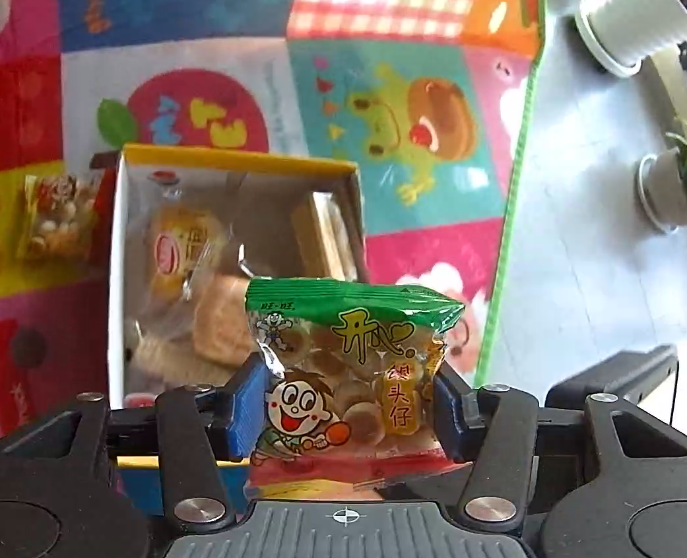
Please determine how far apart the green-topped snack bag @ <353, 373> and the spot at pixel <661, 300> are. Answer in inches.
64.6 inches or so.
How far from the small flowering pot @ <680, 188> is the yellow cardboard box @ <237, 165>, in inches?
I get 59.3 inches.
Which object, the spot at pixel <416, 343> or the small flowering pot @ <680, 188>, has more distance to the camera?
The small flowering pot @ <680, 188>, it's more distant.
